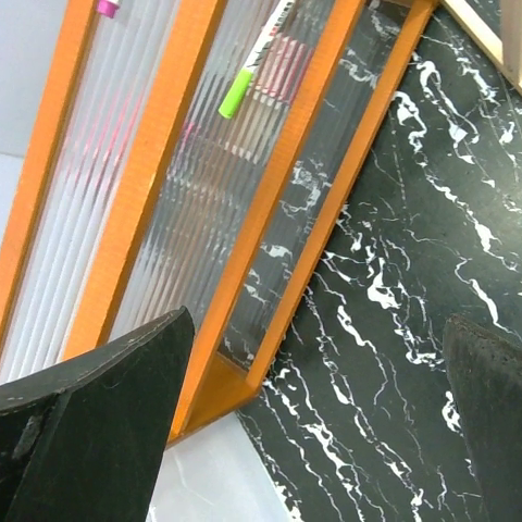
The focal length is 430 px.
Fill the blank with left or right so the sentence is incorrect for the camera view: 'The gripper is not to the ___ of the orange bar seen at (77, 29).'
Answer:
Right
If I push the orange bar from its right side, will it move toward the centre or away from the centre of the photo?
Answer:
Away from the centre
